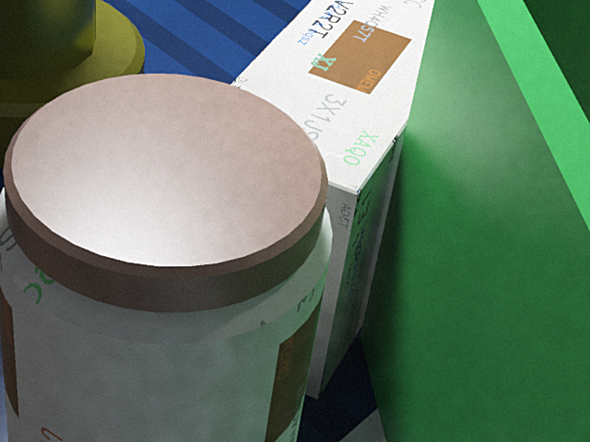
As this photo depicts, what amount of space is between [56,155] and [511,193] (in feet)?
0.37

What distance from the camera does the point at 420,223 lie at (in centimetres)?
36.9

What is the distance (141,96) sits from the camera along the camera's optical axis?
310 mm

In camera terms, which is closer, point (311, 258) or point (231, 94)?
point (311, 258)

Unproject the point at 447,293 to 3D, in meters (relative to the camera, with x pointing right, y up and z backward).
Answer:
(0.045, -0.021, -0.342)

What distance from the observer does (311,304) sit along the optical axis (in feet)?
0.97

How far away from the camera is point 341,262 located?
1.245ft

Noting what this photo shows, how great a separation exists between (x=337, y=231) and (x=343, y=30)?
95 millimetres

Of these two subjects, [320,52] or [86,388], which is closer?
[86,388]

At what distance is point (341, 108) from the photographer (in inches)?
15.47

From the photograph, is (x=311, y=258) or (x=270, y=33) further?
(x=270, y=33)

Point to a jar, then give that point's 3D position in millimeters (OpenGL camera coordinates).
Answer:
(160, 265), at (-30, -10, -262)

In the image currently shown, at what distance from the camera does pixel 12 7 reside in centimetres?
47.1

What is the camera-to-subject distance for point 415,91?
37.4 centimetres

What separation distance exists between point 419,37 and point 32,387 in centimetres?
20.9

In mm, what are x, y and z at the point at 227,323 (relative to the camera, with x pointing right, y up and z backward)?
(-16, -24, -275)

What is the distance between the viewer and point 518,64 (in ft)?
0.96

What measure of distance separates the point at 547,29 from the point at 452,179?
57mm
